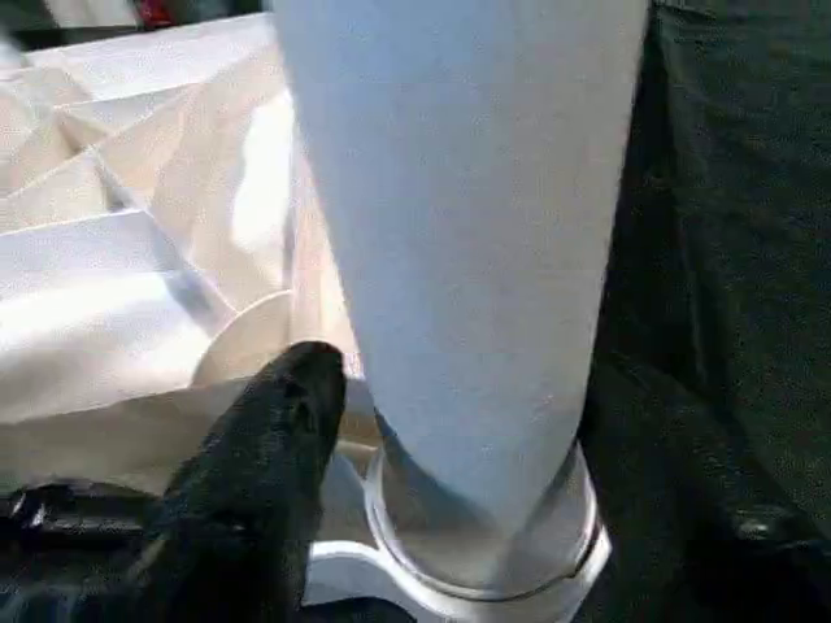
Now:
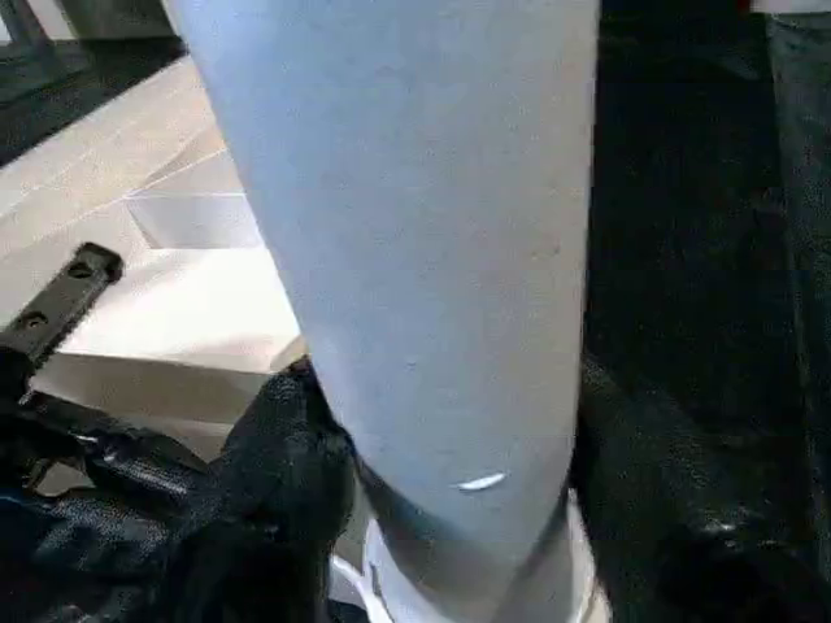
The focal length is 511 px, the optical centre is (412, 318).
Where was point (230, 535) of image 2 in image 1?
on the gripper
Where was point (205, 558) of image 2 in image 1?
on the gripper
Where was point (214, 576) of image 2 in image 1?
on the gripper
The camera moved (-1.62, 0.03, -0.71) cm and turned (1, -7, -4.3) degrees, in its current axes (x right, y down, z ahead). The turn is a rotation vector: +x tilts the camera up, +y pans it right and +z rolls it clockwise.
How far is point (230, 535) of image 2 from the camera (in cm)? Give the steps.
In image 1: it moves with the camera, so can't triangulate
Depth by eye ≈ 6.1 cm
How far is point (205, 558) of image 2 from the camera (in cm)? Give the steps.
In image 1: it moves with the camera, so can't triangulate
Depth by eye ≈ 5.9 cm
